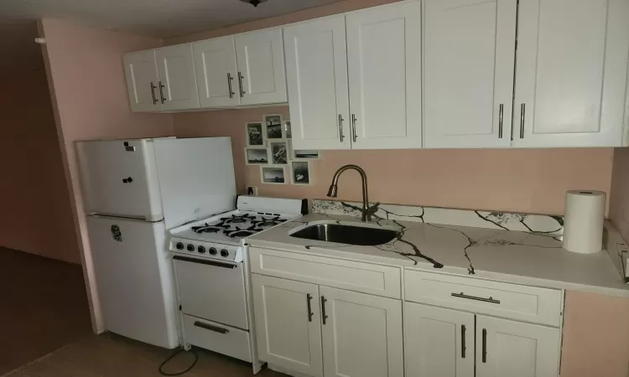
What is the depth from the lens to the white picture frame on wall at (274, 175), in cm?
308.0
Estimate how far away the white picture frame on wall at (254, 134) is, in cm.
308.4
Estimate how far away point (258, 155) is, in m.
3.123
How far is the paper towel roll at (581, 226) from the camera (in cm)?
181.2
